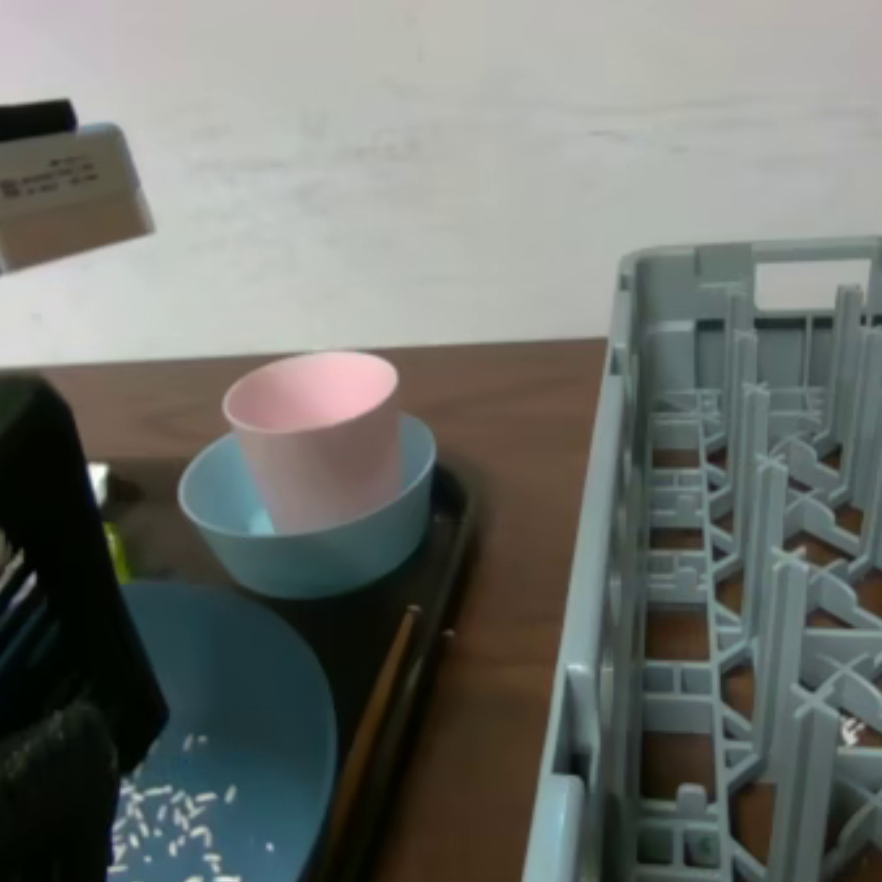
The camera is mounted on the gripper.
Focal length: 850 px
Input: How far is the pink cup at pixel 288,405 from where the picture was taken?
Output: 0.388 m from the camera.
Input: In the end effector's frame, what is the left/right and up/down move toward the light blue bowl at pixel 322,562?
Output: The gripper should go 0.084 m left and 0.116 m down.
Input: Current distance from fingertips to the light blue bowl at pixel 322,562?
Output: Something like 0.279 m.
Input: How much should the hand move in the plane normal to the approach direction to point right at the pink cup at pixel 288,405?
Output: Aligning the claw with the pink cup at pixel 288,405 in the gripper frame takes 0.105 m left and 0.065 m down.
